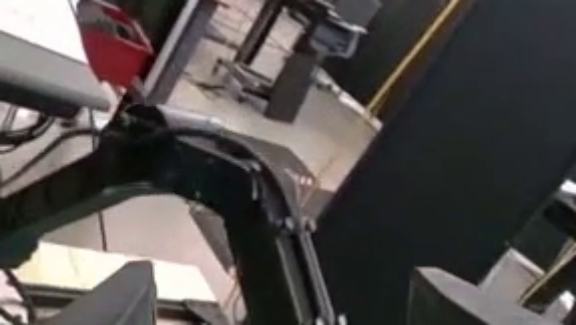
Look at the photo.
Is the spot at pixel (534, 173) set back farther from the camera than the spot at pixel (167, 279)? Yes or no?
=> yes
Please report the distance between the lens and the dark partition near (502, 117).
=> I'd estimate 1.97 meters.
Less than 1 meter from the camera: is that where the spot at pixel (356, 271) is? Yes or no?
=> no
